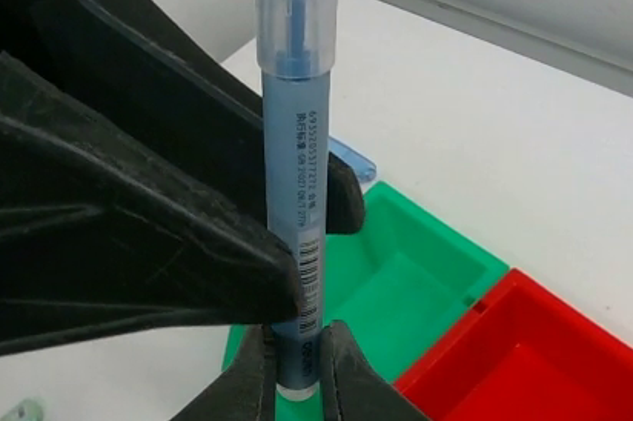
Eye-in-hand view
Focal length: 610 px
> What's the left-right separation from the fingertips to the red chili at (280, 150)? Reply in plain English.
I can't find the red chili in this picture.
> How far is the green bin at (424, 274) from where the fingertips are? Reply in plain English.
The straight-line distance between the gripper tips and the green bin at (424, 274) is 337 millimetres.
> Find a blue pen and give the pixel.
(291, 175)
